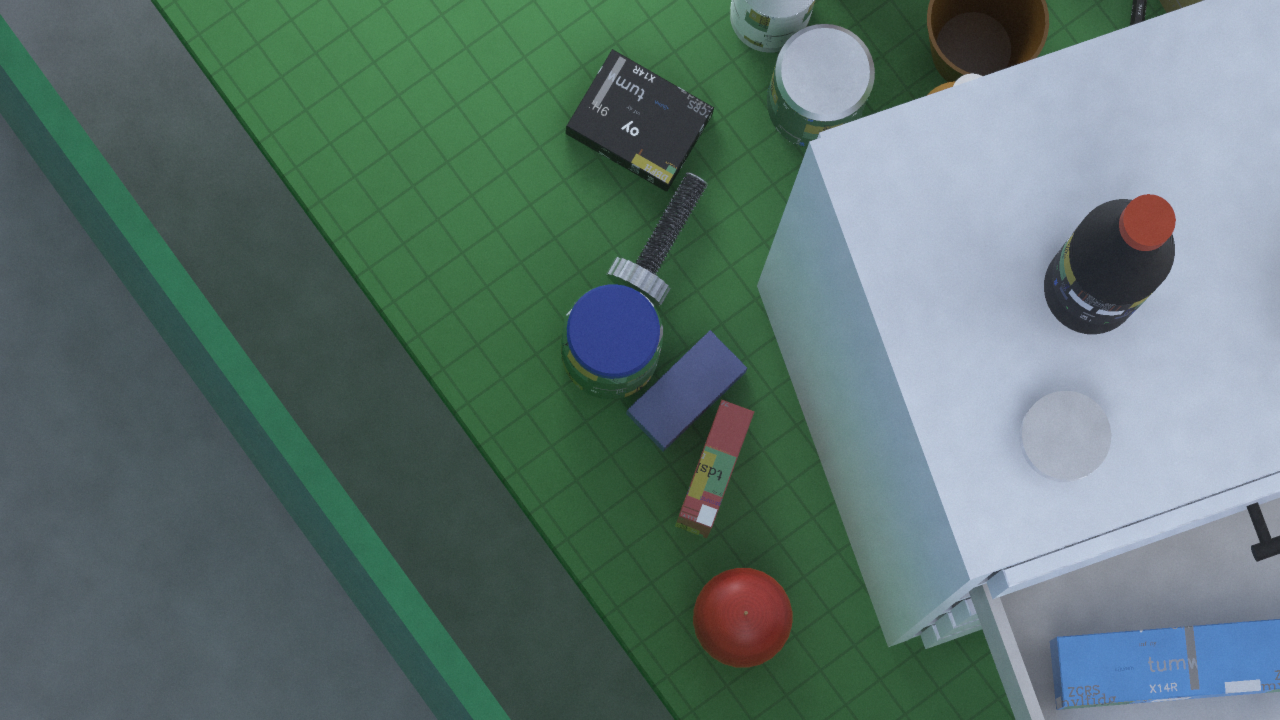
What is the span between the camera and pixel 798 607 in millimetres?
3009

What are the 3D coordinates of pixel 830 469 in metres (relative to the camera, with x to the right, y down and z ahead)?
(0.143, 0.082, 2.982)

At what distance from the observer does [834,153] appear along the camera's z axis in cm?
250.5

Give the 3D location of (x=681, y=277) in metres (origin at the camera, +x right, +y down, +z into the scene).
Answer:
(0.032, -0.063, 3.044)

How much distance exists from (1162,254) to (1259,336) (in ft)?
0.624

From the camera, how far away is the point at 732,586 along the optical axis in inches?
116.02

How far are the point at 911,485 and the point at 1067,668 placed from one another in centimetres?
17.0

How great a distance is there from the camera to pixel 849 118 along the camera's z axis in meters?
2.972

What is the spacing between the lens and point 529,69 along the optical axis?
3.064 meters

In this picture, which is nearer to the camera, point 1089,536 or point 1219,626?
point 1089,536

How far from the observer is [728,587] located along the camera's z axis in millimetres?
2947

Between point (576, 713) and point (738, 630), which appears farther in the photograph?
point (576, 713)

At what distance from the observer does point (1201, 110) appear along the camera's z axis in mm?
2517

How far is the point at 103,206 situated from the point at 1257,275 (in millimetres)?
773

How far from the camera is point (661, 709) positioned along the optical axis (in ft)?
11.965

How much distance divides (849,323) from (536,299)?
480 mm

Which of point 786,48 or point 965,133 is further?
point 786,48
